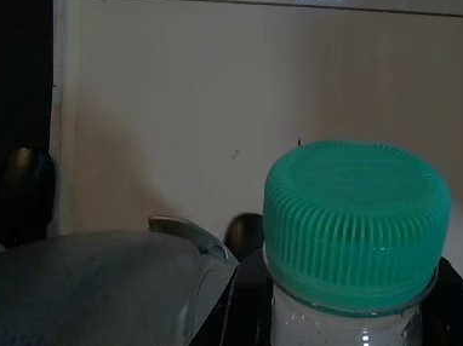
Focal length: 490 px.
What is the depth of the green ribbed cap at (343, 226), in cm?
7.3
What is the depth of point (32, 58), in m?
0.654
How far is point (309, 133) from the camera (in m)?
0.657
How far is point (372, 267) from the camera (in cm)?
6.7
